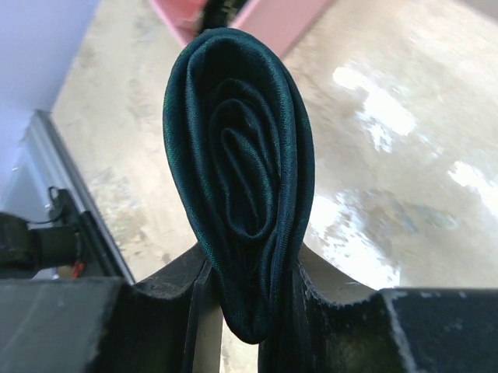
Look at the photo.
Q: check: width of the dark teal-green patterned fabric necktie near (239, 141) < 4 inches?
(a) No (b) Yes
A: b
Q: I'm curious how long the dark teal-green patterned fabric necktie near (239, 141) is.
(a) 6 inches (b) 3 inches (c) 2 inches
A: b
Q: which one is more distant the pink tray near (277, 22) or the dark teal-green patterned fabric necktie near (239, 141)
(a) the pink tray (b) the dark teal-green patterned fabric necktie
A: a
